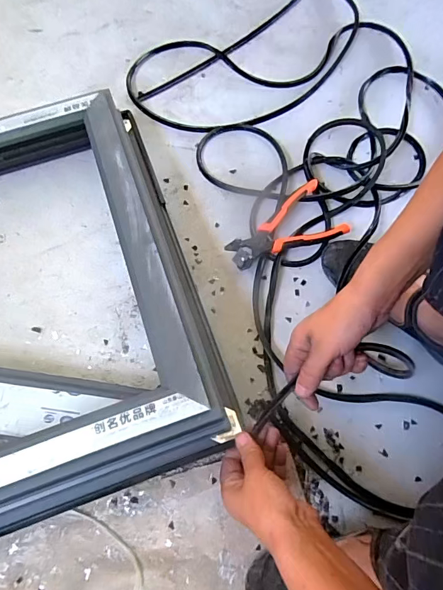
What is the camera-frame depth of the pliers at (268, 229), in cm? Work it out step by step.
Edge pixels: (224, 248), (318, 181)
True size across the view: about 16.7 cm
Size in pixels = sqrt((318 - 224)^2 + (248 - 181)^2) = 115 px
Focal length: about 410 px
Distance from the camera = focal length * true size / size in pixels = 410 * 16.7 / 115 = 59.5 cm
